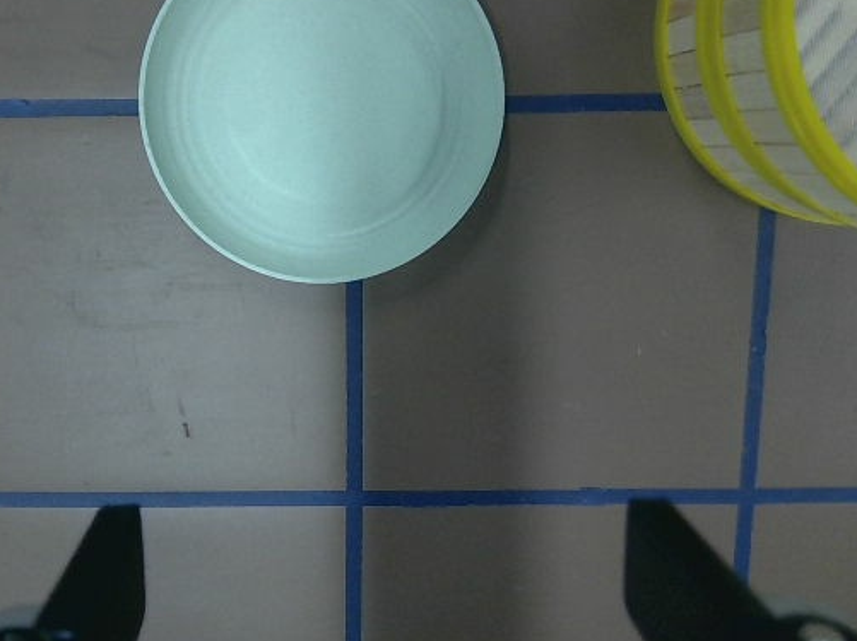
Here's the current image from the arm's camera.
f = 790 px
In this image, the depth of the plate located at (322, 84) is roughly four hundred fifty-four millimetres.
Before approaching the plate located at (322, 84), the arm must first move ten millimetres to the left and one hundred thirteen millimetres up.
